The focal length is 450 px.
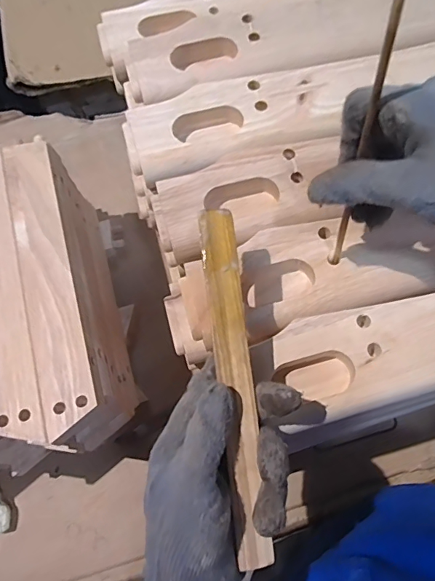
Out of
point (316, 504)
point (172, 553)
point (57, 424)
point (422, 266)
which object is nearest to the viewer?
point (172, 553)

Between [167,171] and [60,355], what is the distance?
0.177 meters

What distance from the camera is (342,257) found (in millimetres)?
331

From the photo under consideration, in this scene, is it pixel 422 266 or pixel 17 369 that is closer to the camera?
pixel 422 266

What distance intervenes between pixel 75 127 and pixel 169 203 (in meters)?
0.413

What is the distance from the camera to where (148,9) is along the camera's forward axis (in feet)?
1.573

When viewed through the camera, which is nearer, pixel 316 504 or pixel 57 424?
pixel 57 424

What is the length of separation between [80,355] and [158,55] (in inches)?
10.51

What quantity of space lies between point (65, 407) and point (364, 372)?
23.8 cm

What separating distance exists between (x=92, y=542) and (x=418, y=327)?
415 mm

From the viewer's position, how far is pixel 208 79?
40.3 centimetres

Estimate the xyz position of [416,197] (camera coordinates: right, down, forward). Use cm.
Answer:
(10.2, -4.6, 22.4)

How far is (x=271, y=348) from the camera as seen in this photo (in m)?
0.306

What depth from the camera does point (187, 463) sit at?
0.755 ft

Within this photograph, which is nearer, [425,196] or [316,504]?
[425,196]

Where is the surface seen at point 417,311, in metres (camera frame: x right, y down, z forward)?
(0.144, 0.016, 0.311)

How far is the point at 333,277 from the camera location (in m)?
0.326

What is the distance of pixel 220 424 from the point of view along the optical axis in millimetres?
244

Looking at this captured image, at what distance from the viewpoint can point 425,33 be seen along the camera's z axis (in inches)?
17.03

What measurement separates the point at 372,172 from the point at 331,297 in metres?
0.106

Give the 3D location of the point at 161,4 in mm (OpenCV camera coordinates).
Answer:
(-52, -282, 483)

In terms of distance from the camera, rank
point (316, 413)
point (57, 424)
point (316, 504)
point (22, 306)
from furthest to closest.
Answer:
point (316, 504) > point (22, 306) > point (57, 424) > point (316, 413)

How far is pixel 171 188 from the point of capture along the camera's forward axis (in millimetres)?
360
